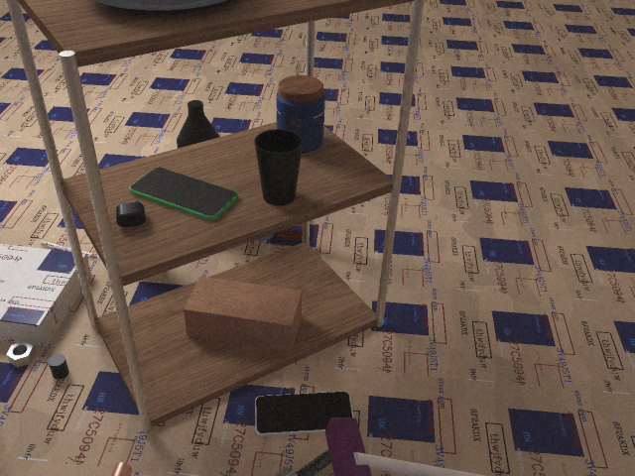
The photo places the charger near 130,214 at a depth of ninety-four centimetres.
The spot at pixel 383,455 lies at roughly one hundred four centimetres from the camera.
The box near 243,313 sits one hundred sixteen centimetres from the camera.
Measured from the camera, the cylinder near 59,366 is one hundred twelve centimetres away.
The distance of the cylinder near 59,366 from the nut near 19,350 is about eleven centimetres.
